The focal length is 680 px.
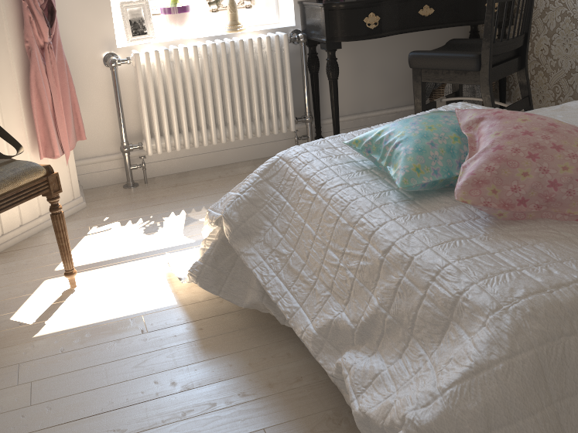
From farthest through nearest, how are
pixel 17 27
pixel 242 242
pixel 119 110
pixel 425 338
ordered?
pixel 119 110
pixel 17 27
pixel 242 242
pixel 425 338

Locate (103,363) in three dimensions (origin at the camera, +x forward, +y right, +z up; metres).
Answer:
(1.98, -0.52, -0.41)

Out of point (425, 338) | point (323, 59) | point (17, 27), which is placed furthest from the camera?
point (323, 59)

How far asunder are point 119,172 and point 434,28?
1781 millimetres

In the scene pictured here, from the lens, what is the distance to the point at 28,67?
2.81m

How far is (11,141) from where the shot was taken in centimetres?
231

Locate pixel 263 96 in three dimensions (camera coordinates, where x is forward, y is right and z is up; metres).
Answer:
(3.46, -0.13, 0.62)

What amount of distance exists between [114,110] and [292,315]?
2073mm

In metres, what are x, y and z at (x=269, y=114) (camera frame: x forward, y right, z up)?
(3.59, -0.10, 0.54)

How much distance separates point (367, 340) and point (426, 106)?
1999 mm

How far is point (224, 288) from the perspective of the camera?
81.1 inches

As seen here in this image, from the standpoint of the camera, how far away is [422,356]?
4.08 ft

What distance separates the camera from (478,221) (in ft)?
4.68

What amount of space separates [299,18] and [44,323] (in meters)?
2.12

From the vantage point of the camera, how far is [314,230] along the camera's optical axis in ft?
5.70

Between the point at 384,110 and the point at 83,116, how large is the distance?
1.67 metres

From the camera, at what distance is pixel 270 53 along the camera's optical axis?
11.2 feet

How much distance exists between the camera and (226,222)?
200 cm

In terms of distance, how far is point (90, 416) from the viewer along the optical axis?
1762mm

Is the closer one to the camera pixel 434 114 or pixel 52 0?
pixel 434 114

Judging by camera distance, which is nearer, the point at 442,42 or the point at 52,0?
the point at 52,0

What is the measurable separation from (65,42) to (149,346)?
1.81m

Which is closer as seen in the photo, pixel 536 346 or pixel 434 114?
pixel 536 346
